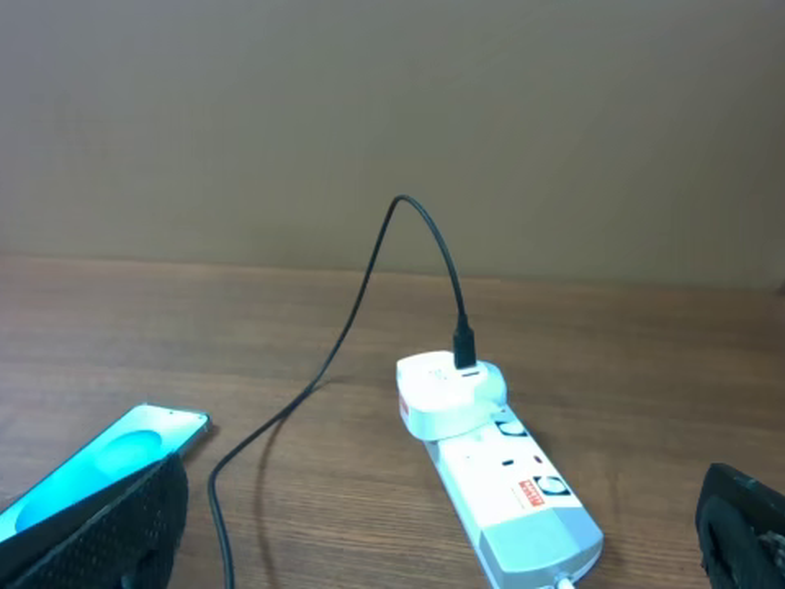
gripper has to go right for the phone? Return a boolean. -> false
Project the fingertip-to-phone vector onto the approach axis: how long is it (cm)? -> 23.0
how far do the fingers have to go forward to get to the white plug located at [453, 398]
Report lengths in cm. -> 21.0
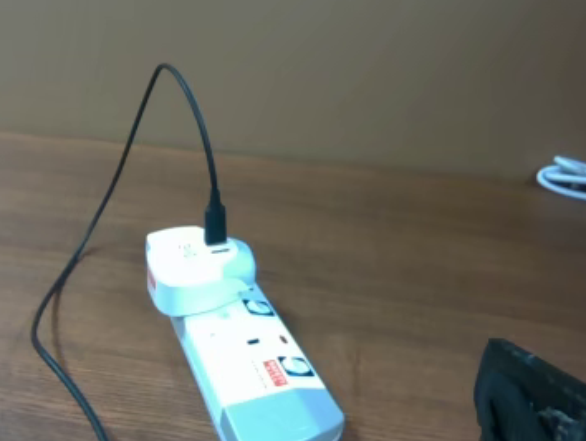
gripper has to go right for the white plug located at [199, 276]? Return a boolean. -> false
Project the fingertip-to-white plug located at [199, 276] vector onto the approach axis: how long is it (cm)? -> 20.8
